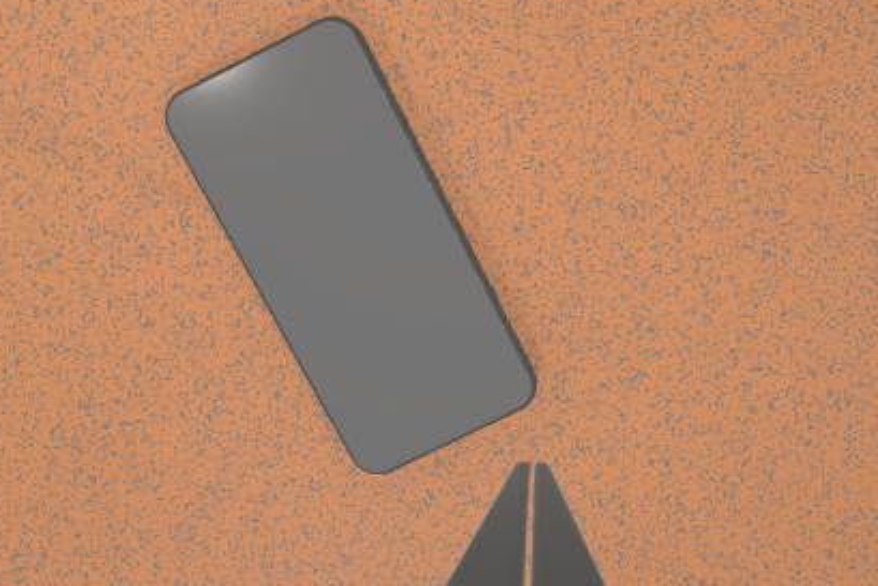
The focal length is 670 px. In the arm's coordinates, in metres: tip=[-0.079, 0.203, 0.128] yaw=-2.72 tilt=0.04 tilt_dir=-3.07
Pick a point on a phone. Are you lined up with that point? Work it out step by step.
Phone: pixel (353, 245)
Where the gripper would land: (528, 321)
Offset right in the picture ≈ -0.063 m
Offset up in the picture ≈ 0.027 m
Picture right, in the arm's axes = (cos(yaw), sin(yaw)) = (cos(-2.72), sin(-2.72)) = (-0.912, -0.409)
Picture up, in the arm's axes = (-sin(yaw), cos(yaw)) = (0.409, -0.912)
Move = offset right · picture right + offset up · picture up = -0.063 · (-0.912, -0.409) + 0.027 · (0.409, -0.912) = (0.068, 0.001) m
Target = tip + move = (-0.079, 0.203) + (0.068, 0.001) = (-0.011, 0.204) m
Length of the move = √(0.068² + 0.001²) = 0.068 m
Lined up (within 0.02 m)? 0.068 ≥ 0.02, so no
